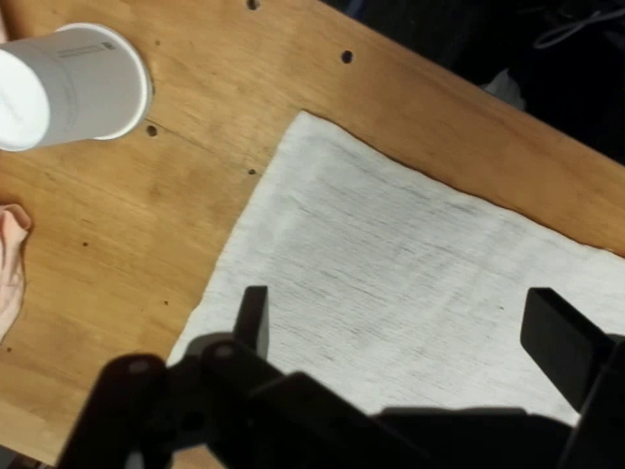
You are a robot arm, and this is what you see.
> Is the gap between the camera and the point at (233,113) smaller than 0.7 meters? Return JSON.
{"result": true}
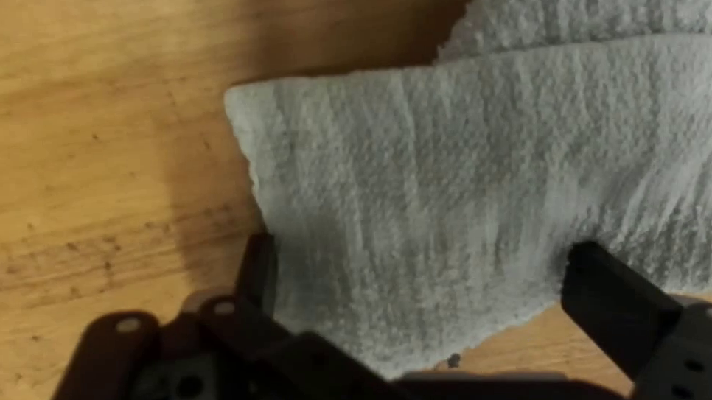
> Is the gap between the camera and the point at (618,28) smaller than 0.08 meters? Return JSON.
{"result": false}
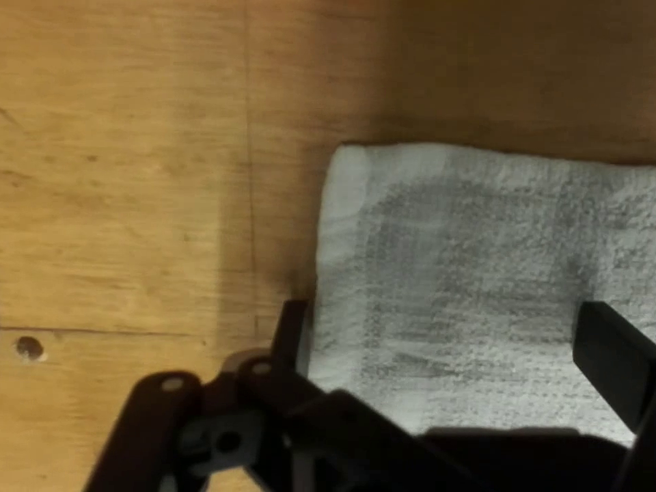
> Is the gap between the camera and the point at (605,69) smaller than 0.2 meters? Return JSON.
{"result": true}
